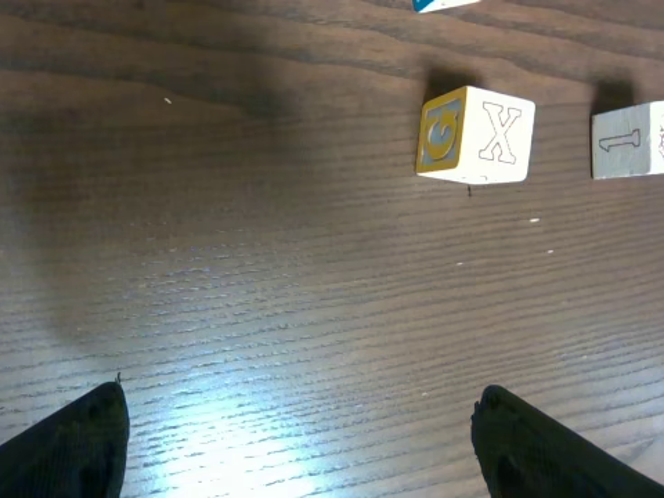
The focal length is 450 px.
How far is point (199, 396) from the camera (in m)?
0.17
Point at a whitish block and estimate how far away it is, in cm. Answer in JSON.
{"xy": [645, 136], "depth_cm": 18.8}
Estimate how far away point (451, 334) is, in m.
0.20
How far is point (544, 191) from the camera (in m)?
0.21
